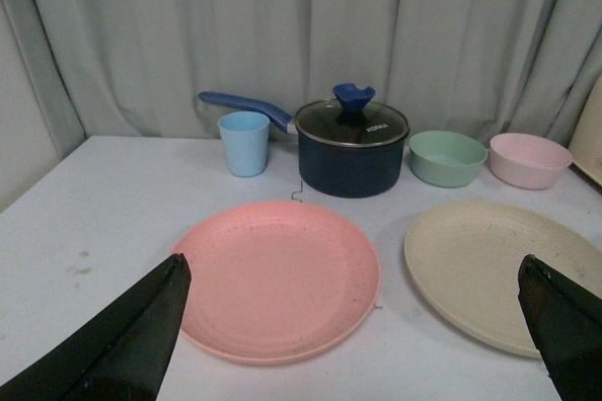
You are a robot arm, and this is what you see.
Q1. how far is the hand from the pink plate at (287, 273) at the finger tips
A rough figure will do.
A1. 36cm.

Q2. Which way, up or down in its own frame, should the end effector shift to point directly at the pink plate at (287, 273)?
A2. Down.

